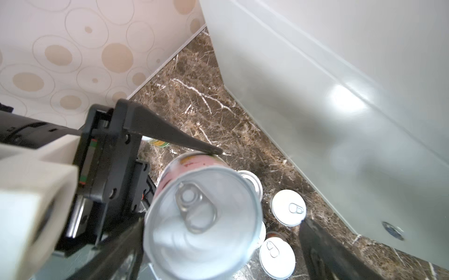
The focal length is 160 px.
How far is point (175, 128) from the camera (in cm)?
12.4
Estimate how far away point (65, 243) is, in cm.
10.8
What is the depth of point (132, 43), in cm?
58.3
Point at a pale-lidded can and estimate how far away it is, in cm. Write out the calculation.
Pixel: (203, 217)
Endpoints: (145, 216), (261, 216)
Size in pixels = 261 - 145 = 116 px
Physical size ~ 7.4 cm
Distance = focal length * physical size / size in pixels = 160 * 7.4 / 116 = 10.2 cm
